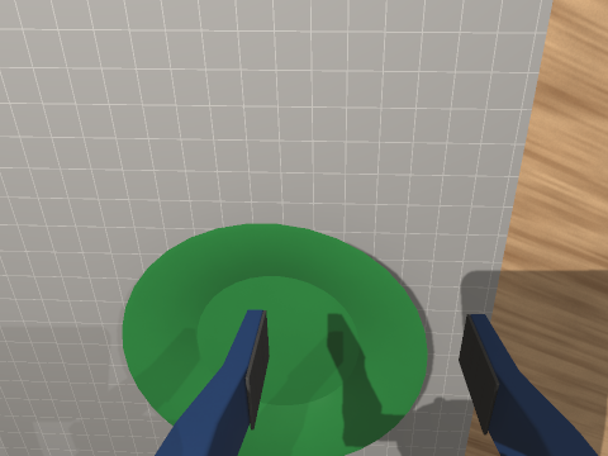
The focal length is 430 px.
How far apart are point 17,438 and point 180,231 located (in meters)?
0.20

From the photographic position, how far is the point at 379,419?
0.23m

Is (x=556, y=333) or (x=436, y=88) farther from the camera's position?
(x=556, y=333)

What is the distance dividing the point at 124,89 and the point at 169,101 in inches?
0.74

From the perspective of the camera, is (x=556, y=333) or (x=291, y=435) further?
(x=291, y=435)

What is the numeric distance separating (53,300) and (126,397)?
0.07 meters

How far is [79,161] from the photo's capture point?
0.20 metres

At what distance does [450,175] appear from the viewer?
18.8 centimetres

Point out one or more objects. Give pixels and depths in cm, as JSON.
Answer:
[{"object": "plate", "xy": [316, 329], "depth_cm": 22.5}]

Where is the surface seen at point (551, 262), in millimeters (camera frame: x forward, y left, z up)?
(200, -119, -17)

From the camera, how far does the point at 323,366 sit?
235mm

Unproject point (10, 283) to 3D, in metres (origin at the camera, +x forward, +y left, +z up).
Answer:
(0.236, 0.151, -0.029)

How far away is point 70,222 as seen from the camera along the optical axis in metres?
0.22

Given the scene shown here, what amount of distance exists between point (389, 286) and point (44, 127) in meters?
0.17

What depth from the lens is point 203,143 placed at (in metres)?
0.19

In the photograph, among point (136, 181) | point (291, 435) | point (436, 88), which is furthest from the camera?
point (291, 435)

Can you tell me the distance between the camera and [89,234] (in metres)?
0.22

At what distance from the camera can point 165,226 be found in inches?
8.38
